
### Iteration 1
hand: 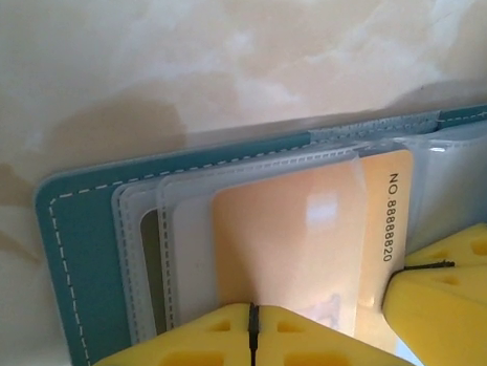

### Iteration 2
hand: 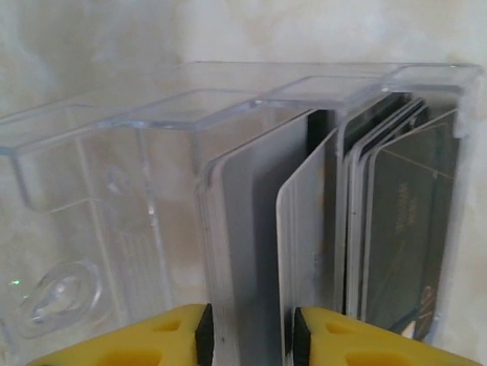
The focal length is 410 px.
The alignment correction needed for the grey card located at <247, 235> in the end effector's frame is 0.2 cm to the left and 2.1 cm up.
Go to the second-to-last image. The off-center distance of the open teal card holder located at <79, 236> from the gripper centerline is 3.3 cm to the left.
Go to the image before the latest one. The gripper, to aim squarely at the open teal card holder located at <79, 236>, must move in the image up.
